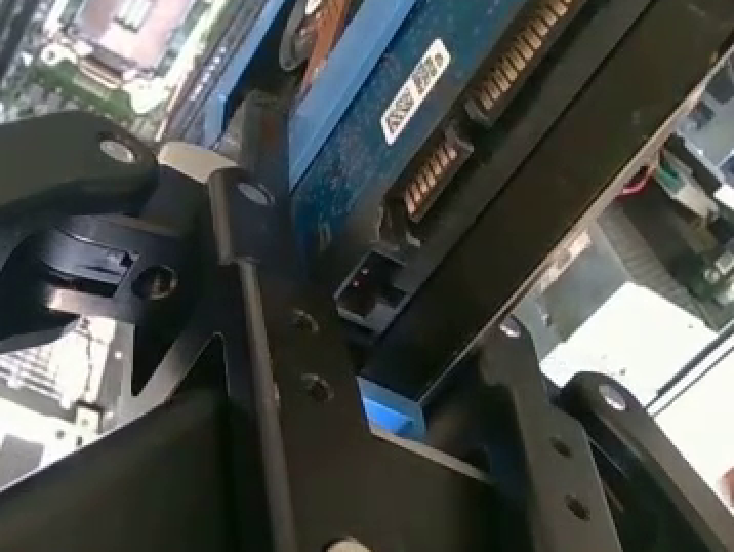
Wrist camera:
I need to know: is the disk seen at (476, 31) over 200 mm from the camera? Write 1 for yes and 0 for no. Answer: 0
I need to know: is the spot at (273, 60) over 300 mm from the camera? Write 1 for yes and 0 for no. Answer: 0
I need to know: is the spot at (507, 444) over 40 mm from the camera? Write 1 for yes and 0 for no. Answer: 1
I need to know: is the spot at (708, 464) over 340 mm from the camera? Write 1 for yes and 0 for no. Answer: 1
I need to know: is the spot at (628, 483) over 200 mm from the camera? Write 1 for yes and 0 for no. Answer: 0
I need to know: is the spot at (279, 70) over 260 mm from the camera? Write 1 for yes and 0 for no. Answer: 0
